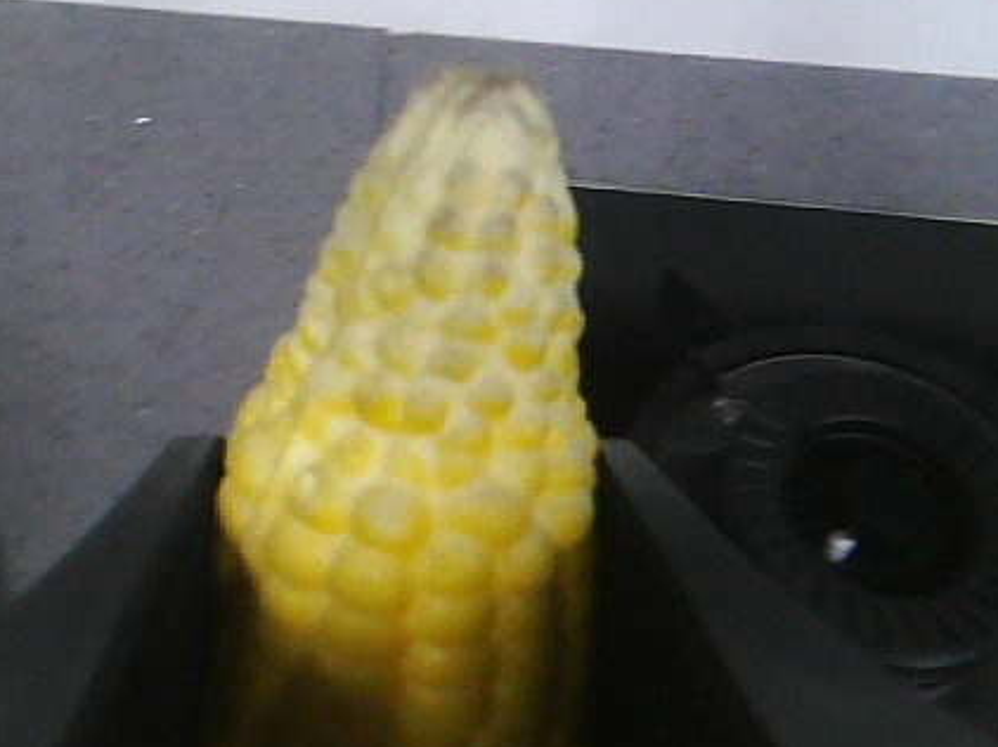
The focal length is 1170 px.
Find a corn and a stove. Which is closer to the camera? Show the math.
Corn: pixel (403, 499), depth ≈ 9.4 cm
Stove: pixel (897, 412), depth ≈ 45.2 cm
Depths: 9.4 < 45.2
Closer to the camera: corn
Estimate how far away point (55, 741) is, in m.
0.067
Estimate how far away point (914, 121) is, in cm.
60.0
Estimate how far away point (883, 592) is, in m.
0.410
